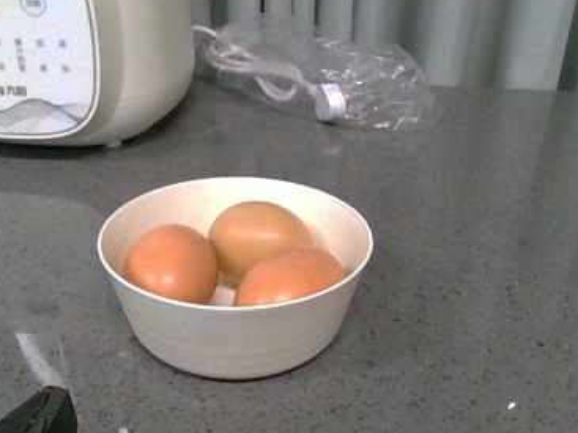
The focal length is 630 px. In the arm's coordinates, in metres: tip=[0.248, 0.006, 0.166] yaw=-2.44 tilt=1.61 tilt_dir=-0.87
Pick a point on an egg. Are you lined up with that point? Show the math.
Egg: at (174, 262)
Where the gripper would land if lowered straight down: below the picture
Offset right in the picture ≈ -0.050 m
Offset up in the picture ≈ 0.160 m
Picture right, in the arm's axes = (cos(yaw), sin(yaw)) = (cos(-2.44), sin(-2.44)) = (-0.764, -0.645)
Picture up, in the arm's axes = (-sin(yaw), cos(yaw)) = (0.645, -0.764)
Move = offset right × picture right + offset up × picture up = -0.050 × (-0.764, -0.645) + 0.160 × (0.645, -0.764) = (0.141, -0.090) m
New position = tip + move = (0.248, 0.006) + (0.141, -0.090) = (0.389, -0.084) m
Length of the move = √(0.141² + (-0.090)²) = 0.167 m
Lined up (within 0.02 m)? 0.167 ≥ 0.02, so no
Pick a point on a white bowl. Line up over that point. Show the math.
White bowl: at (214, 340)
Where the gripper would land if lowered straight down: below the picture
Offset right in the picture ≈ -0.031 m
Offset up in the picture ≈ 0.122 m
Picture right, in the arm's axes = (cos(yaw), sin(yaw)) = (cos(-2.44), sin(-2.44)) = (-0.764, -0.645)
Picture up, in the arm's axes = (-sin(yaw), cos(yaw)) = (0.645, -0.764)
Move = offset right × picture right + offset up × picture up = -0.031 × (-0.764, -0.645) + 0.122 × (0.645, -0.764) = (0.102, -0.073) m
New position = tip + move = (0.248, 0.006) + (0.102, -0.073) = (0.350, -0.067) m
Length of the move = √(0.102² + (-0.073)²) = 0.125 m
Lined up before moving (within 0.02 m)? 0.125 ≥ 0.02, so no
